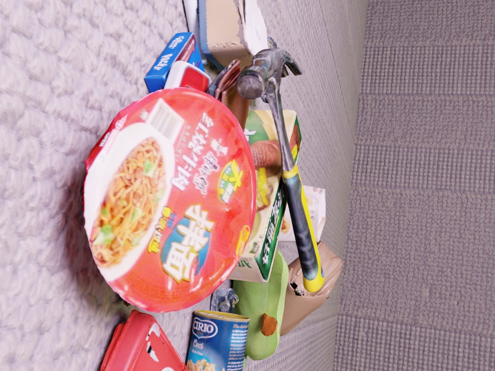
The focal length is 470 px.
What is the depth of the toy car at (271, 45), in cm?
76.3
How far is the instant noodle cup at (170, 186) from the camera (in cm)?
42.4
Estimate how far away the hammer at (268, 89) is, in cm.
57.2
